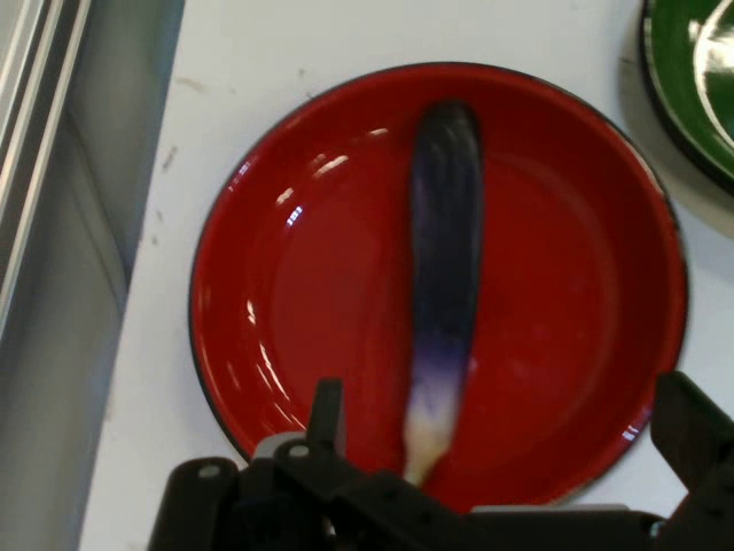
Query: Width of the eggplant please. In cm, please.
Result: 3.1 centimetres or so.
Query: depth of the eggplant
In cm, please.
Result: That's 34.3 centimetres.
Query: Please tell me the depth of the red plate as seen from the camera. In cm, please.
Result: 38.9 centimetres, roughly.
Query: how far apart the red plate at (302, 276) and the eggplant at (447, 171)
In cm, please.
Result: Close to 10.3 centimetres.
Query: Estimate the physical length of the eggplant from the picture. In cm, please.
Result: Somewhere around 18.1 centimetres.
